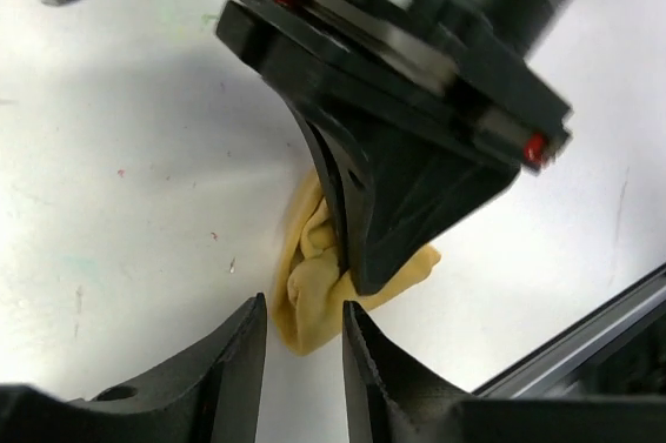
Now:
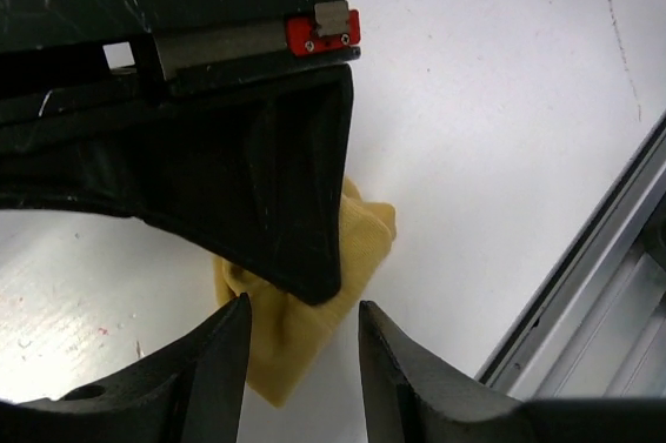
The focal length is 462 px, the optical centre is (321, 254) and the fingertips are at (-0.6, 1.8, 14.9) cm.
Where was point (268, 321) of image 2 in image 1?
[324, 287]
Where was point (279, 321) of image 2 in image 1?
[329, 293]
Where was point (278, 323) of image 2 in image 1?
[328, 294]
